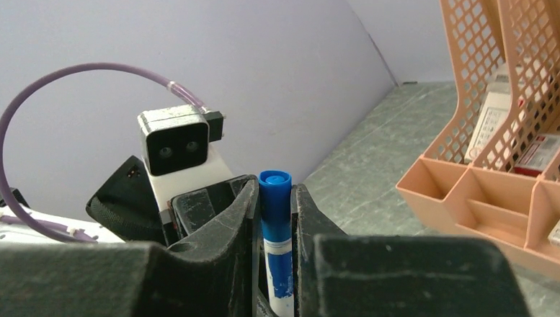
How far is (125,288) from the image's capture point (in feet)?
0.107

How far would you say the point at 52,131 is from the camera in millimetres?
624

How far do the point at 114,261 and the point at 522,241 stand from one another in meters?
0.456

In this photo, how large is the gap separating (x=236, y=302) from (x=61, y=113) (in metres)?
0.705

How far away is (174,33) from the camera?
67.6 cm

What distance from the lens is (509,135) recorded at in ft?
1.380

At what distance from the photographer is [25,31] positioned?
582mm

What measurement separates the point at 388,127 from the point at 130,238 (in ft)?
2.106

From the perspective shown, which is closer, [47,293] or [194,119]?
[47,293]

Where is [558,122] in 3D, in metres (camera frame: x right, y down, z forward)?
(0.422, -0.054, 0.451)

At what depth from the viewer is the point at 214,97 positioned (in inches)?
28.67

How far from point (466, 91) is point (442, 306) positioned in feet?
1.766

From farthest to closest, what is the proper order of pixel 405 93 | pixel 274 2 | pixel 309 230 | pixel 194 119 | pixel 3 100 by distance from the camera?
pixel 405 93 → pixel 274 2 → pixel 3 100 → pixel 194 119 → pixel 309 230

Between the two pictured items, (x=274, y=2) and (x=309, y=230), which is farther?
(x=274, y=2)

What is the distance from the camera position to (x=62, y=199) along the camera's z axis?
651 mm

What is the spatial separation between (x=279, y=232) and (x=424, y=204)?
1.127 ft

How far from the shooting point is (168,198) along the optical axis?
219mm

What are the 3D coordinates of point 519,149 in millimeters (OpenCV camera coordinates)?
(343, -13, 430)

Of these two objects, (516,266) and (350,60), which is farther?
(350,60)

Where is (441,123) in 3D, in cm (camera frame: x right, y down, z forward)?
(33.6, -7.3, 63.4)

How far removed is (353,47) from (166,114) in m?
0.741

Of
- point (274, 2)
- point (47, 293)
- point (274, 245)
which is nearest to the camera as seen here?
point (47, 293)

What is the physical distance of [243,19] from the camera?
72.3 centimetres
